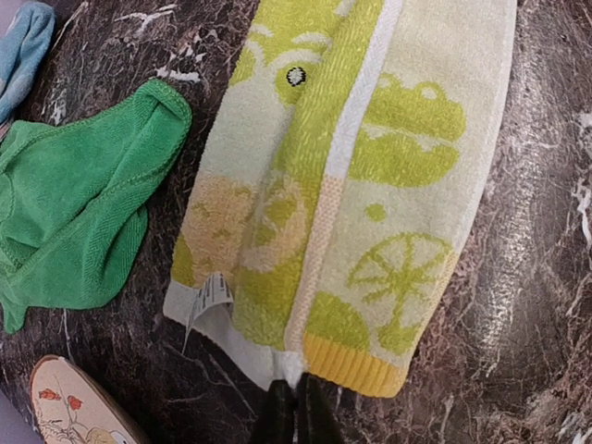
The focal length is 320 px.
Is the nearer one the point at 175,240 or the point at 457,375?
the point at 457,375

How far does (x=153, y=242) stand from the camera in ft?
0.584

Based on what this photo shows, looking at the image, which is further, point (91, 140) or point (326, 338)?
point (91, 140)

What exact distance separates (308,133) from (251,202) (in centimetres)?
4.4

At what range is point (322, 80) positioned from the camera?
5.31 inches

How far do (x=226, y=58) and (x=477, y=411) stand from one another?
0.762 ft

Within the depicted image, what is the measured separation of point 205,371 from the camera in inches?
6.57

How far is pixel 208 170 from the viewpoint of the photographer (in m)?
0.162

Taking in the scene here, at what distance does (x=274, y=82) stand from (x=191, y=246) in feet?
0.316

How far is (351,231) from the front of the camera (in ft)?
0.441

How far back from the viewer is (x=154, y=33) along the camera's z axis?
183 millimetres

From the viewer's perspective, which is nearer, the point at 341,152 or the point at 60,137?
the point at 341,152

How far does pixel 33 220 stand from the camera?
17.5 cm

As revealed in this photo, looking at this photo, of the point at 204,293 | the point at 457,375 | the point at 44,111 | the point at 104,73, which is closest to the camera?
the point at 457,375

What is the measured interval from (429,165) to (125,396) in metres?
0.247

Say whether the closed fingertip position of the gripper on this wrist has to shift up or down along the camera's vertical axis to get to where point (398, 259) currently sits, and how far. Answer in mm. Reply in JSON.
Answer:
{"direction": "up", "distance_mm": 39}

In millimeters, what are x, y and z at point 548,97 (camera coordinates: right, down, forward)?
(125, -61, 109)

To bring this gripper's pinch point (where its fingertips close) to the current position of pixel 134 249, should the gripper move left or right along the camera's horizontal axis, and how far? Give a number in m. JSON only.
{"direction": "left", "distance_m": 0.092}

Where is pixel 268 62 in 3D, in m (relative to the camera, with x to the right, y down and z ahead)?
(-0.010, -0.084, 0.151)

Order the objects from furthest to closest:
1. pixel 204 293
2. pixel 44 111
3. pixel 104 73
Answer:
pixel 44 111 → pixel 104 73 → pixel 204 293

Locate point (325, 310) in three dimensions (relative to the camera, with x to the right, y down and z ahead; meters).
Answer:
(0.016, 0.039, 0.137)

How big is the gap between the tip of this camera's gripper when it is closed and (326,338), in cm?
4.7

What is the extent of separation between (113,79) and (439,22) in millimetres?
217

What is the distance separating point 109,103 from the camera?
0.195 metres

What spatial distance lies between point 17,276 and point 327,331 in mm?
219

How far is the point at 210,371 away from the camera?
0.544 feet

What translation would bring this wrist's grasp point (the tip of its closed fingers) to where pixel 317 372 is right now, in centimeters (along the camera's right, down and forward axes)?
(1.1, 1.6, 4.5)
